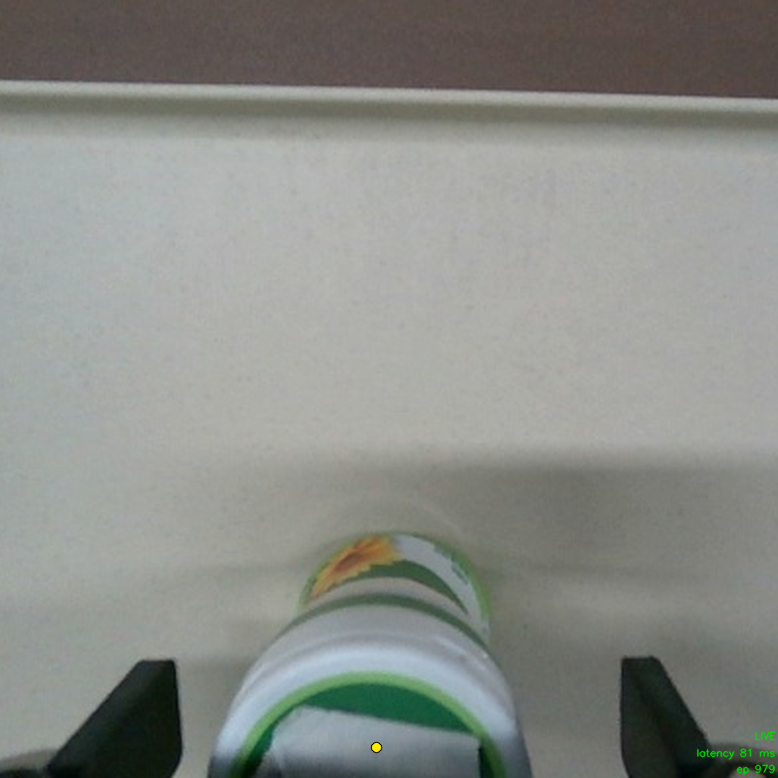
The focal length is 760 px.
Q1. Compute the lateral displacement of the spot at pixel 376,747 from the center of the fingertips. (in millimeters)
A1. Left: 2 millimeters

